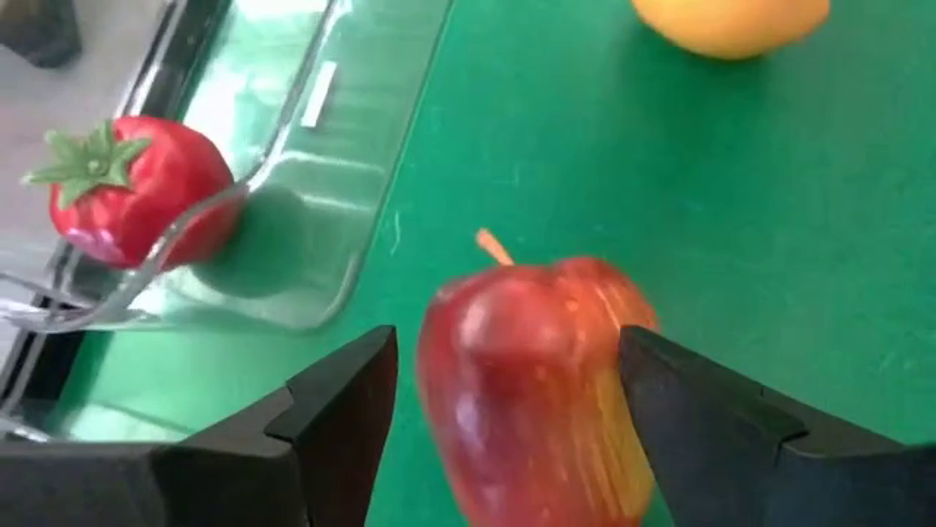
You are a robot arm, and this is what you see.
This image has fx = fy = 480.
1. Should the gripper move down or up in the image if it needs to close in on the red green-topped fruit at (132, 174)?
Up
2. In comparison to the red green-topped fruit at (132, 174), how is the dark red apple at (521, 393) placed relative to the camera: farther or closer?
Closer
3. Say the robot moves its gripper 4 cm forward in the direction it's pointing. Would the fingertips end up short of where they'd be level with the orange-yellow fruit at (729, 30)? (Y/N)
Y
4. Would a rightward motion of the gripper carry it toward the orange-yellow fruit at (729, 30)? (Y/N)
Y
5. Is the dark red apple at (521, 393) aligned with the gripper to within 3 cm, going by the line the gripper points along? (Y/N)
Y
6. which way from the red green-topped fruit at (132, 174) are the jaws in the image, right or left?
Right
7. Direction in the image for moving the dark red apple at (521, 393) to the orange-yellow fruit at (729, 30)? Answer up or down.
Up
